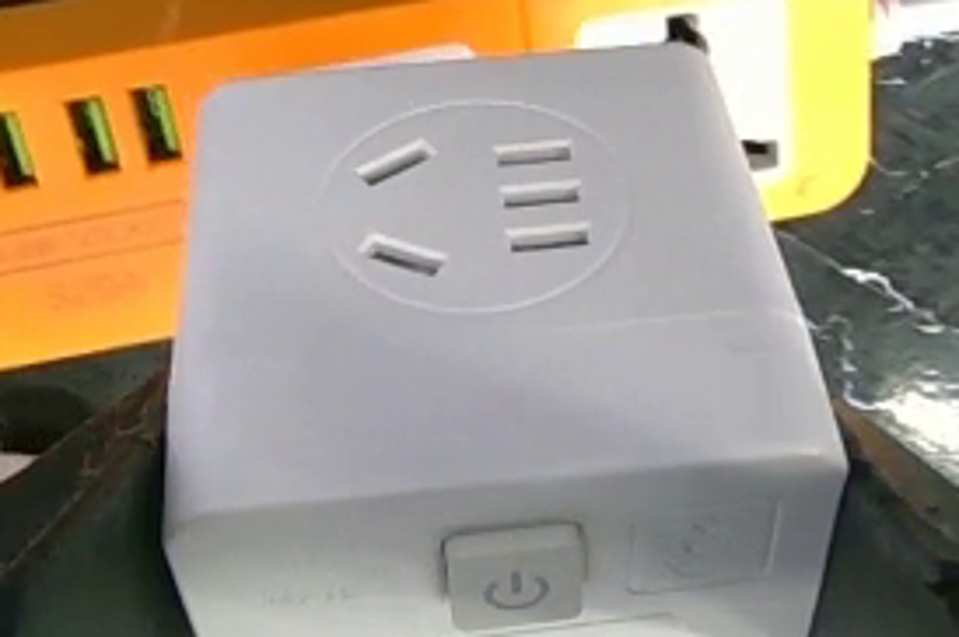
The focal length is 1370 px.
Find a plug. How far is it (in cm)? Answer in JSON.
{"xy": [505, 453], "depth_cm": 11.4}
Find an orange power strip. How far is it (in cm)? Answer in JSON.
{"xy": [15, 138], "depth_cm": 20.1}
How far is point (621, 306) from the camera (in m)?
0.125
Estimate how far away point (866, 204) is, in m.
0.270
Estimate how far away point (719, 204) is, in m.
0.135
